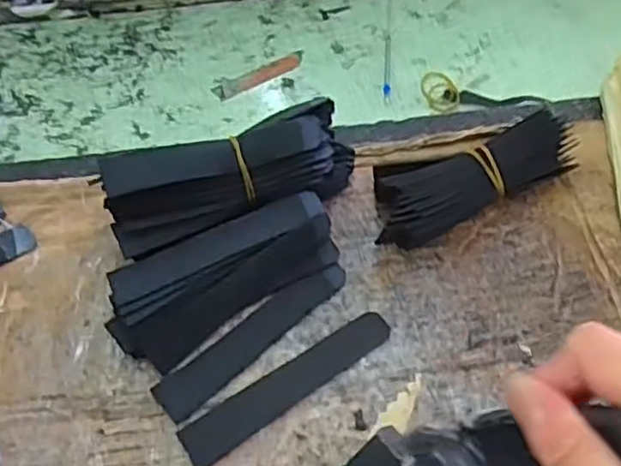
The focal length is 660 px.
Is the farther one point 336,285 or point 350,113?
point 350,113

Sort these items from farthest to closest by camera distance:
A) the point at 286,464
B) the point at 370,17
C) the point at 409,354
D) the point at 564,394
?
1. the point at 370,17
2. the point at 409,354
3. the point at 286,464
4. the point at 564,394

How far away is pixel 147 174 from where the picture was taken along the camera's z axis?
340mm

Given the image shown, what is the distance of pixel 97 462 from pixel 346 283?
0.504ft

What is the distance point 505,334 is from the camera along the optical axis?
0.349 meters

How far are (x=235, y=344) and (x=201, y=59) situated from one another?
0.250m

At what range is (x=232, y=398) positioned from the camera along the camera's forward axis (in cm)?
32.8

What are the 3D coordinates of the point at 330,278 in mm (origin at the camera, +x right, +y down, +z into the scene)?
(11, 25, 364)

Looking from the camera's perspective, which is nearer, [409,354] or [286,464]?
[286,464]

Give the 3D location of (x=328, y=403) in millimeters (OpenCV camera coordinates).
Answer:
(9, 84, 327)

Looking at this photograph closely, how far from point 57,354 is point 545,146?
0.982 feet

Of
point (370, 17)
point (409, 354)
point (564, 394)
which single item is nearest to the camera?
point (564, 394)

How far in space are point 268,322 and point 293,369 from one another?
29 mm

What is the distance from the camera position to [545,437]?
0.747ft

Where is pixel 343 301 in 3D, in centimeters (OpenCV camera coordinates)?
(1.8, 3.7, 35.7)

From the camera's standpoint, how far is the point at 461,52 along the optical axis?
508 mm

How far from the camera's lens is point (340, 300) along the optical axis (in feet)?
1.172

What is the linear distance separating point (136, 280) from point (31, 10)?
0.288 meters

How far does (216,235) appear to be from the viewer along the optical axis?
355 mm

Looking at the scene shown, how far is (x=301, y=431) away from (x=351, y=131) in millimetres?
197

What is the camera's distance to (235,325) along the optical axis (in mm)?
348

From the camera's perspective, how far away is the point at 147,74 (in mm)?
491
